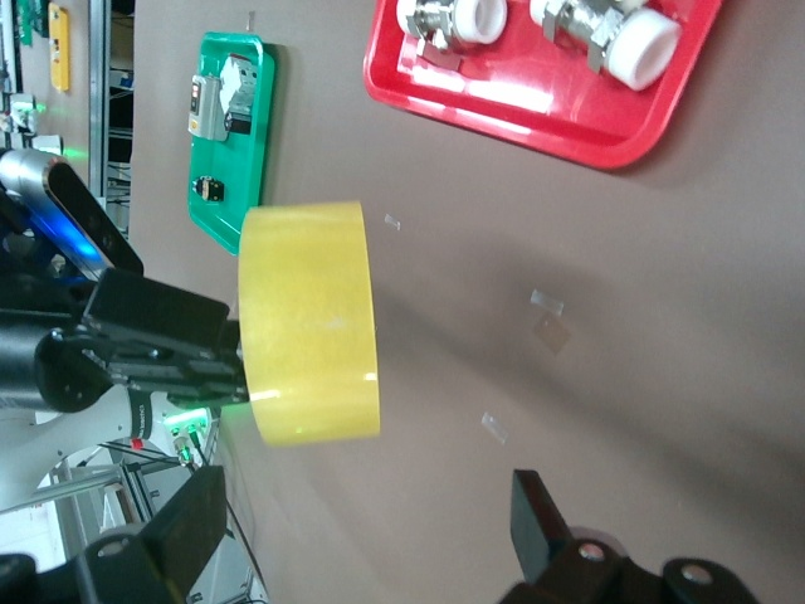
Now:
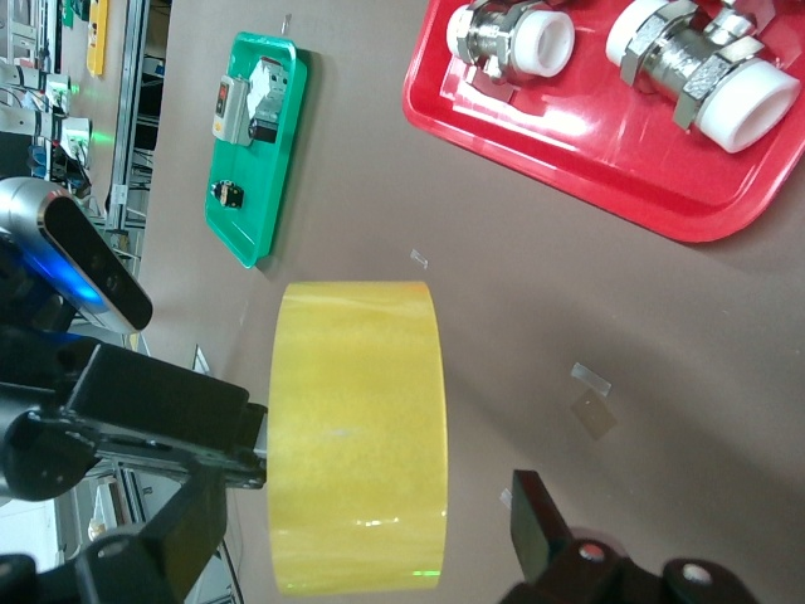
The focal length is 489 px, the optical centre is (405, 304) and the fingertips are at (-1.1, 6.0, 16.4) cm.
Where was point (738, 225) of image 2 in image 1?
[645, 149]
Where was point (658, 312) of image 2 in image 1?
[594, 235]
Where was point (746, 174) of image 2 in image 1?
[650, 106]
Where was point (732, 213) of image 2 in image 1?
[640, 139]
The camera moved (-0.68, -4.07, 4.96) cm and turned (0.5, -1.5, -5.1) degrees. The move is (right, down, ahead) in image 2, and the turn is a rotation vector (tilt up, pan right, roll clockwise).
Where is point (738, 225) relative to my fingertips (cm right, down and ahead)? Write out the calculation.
Match in image 1: (645, 149)
Lens distortion: small
Without the rotation = (645, 149) rotated by (-0.5, 1.5, 5.1) degrees = (673, 174)
Parallax in x = 673 − 738 = -65 px
Pixels from centre = 673 − 405 = 268 px
Depth = (focal length × move right − pixels from centre × move ahead) / parallax = (489 × (-0.68) − 268 × 4.96) / (-65) = (-332.52 − 1329.28) / (-65) = -1661.8 / (-65) = 25.6 cm
Right of the camera ≈ 17.7 cm
Down from the camera ≈ -4.1 cm
From the fingertips = (right, down, depth) − fingertips = (17.7, -4.1, 25.6) − (-1.1, 6.0, 16.4) = (18.8, -10.1, 9.2) cm
Is that point where the fingertips would close? no
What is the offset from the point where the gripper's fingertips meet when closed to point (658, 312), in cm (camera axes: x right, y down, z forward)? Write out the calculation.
Match in image 1: (594, 235)
Lens distortion: small
Without the rotation = (594, 235) rotated by (-0.5, 1.5, 5.1) degrees = (614, 256)
Parallax in y = 256 − 312 = -56 px
Pixels from centre = 256 − 304 = -48 px
Depth = (focal length × move down − pixels from centre × move ahead) / parallax = (489 × (-4.07) − (-48) × 4.96) / (-56) = (-1990.23 − (-238.08)) / (-56) = -1752.15 / (-56) = 31.3 cm
Right of the camera ≈ 16.4 cm
Down from the camera ≈ 0.6 cm
From the fingertips = (right, down, depth) − fingertips = (16.4, 0.6, 31.3) − (-1.1, 6.0, 16.4) = (17.5, -5.4, 14.9) cm
Is that point where the fingertips would close? no
